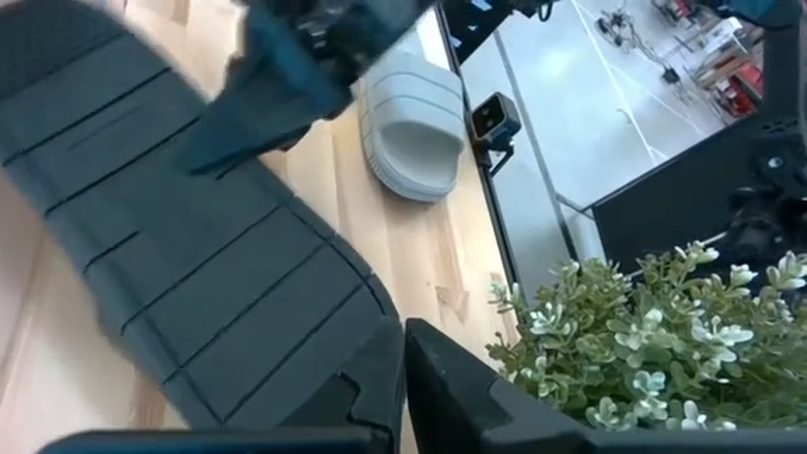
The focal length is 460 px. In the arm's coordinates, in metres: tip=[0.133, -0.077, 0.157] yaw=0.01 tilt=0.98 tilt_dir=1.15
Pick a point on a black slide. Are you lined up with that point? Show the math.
Black slide: pixel (248, 310)
Going straight down, the gripper lands at: (254, 407)
Offset right in the image ≈ -0.009 m
Offset up in the image ≈ 0.040 m
Image right, in the arm's axes = (cos(yaw), sin(yaw)) = (cos(0.01), sin(0.01)) = (1.000, 0.010)
Image up, in the arm's axes = (-sin(yaw), cos(yaw)) = (-0.010, 1.000)
Move = offset right × image right + offset up × image up = -0.009 × (1.000, 0.010) + 0.040 × (-0.010, 1.000) = (-0.009, 0.040) m
Target = tip + move = (0.133, -0.077) + (-0.009, 0.040) = (0.124, -0.037) m
Distance to move = √((-0.009)² + 0.040²) = 0.041 m
Lined up (within 0.02 m)? 0.041 ≥ 0.02, so no
